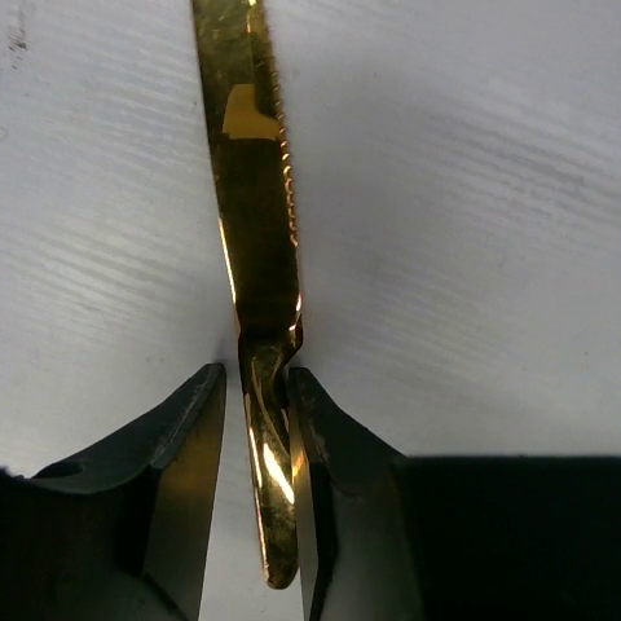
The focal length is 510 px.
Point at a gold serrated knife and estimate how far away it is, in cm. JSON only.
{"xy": [241, 89], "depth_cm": 11.4}
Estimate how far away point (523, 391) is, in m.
0.15
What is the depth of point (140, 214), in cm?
12.9
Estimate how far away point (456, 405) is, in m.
0.15
